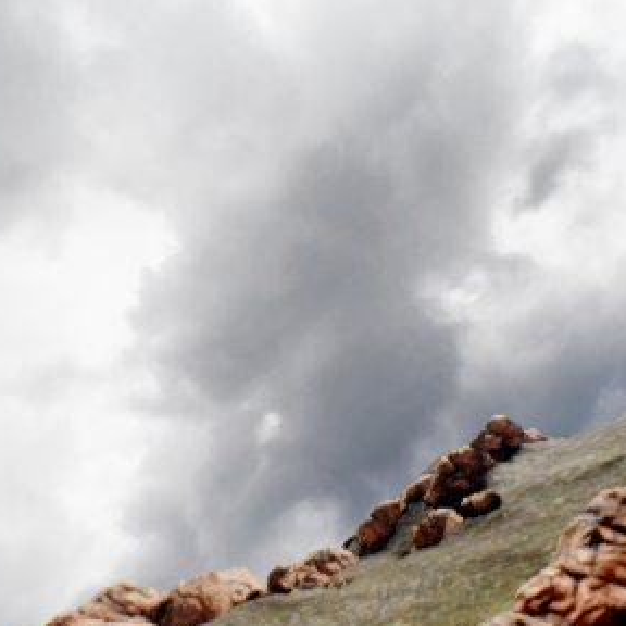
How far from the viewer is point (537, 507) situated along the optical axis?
80661 mm

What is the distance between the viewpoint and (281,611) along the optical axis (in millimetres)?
81077

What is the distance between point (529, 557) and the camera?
66131 millimetres

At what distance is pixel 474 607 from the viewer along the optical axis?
6022 cm

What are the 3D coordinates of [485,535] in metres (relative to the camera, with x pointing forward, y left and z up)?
(80.79, -19.91, -24.72)

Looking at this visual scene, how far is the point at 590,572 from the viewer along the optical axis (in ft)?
141

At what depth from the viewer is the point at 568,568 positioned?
1762 inches

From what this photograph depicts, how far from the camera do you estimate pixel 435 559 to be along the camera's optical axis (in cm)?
8156

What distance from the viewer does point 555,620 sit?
42662 mm

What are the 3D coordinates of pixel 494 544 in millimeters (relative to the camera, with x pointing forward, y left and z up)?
(75766, -19580, -24087)

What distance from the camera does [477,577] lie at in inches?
2697
